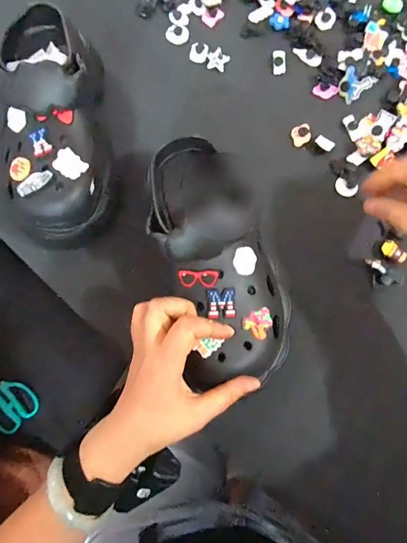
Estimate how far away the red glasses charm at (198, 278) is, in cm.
30.1
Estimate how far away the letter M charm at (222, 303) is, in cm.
31.0
